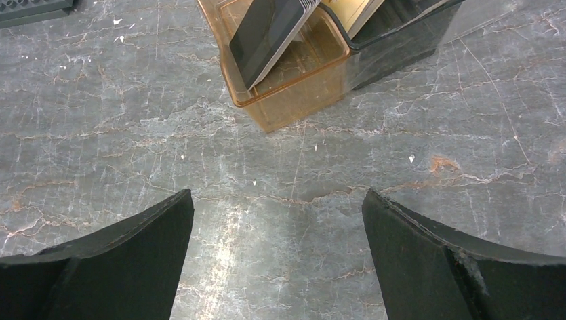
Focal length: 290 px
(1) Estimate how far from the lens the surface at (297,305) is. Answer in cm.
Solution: Approx. 21.1 cm.
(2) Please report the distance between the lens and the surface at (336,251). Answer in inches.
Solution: Approx. 8.5 in.
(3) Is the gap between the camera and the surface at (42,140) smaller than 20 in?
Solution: Yes.
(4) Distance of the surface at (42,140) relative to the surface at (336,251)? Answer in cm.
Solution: Approx. 31.3 cm.
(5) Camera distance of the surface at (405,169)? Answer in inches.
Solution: Approx. 8.7 in.
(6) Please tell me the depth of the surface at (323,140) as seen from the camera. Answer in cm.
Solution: Approx. 23.9 cm.
